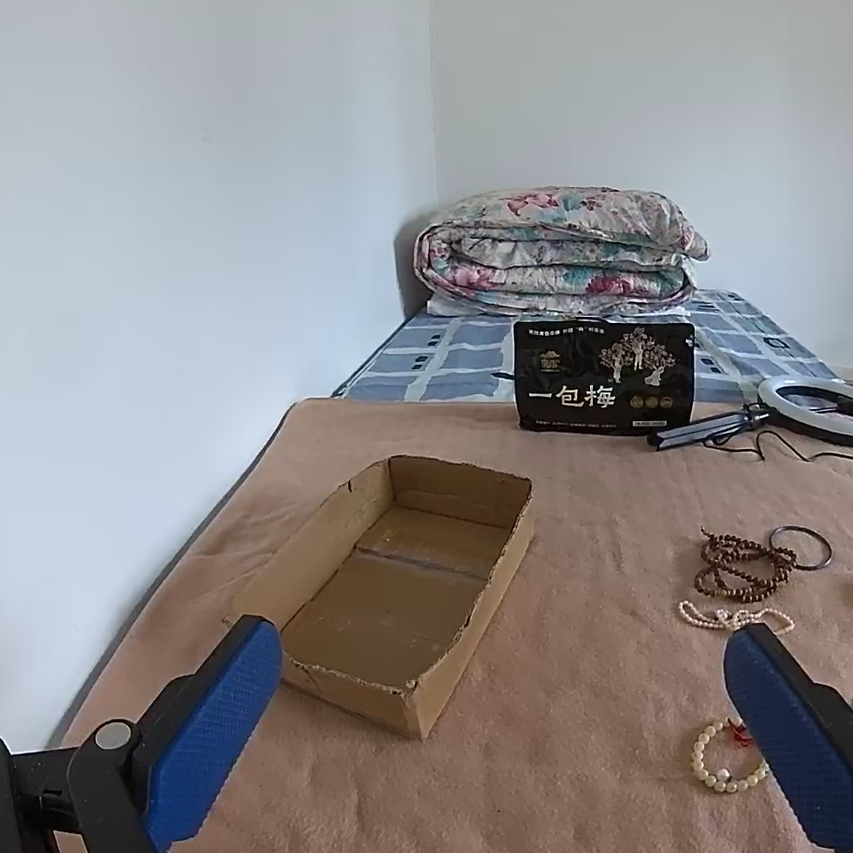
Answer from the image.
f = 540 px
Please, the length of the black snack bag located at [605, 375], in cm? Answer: My estimate is 24.0 cm.
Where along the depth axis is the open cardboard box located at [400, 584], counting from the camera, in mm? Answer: Roughly 461 mm from the viewpoint.
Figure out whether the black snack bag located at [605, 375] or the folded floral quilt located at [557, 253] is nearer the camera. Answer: That's the black snack bag.
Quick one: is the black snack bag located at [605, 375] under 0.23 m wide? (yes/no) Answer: yes
